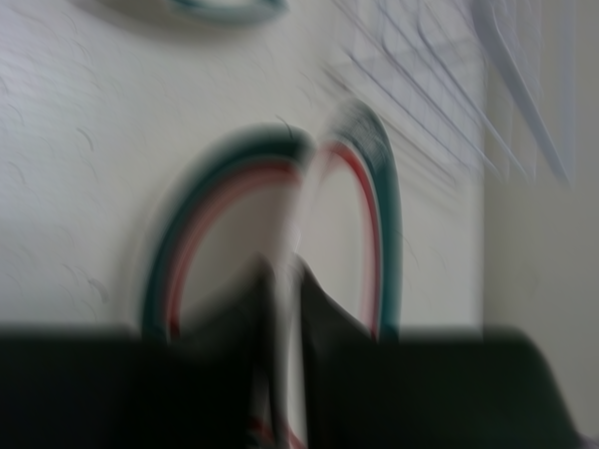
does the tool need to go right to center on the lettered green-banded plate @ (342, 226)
yes
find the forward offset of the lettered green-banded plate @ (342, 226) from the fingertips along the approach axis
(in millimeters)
62 mm from the fingertips.
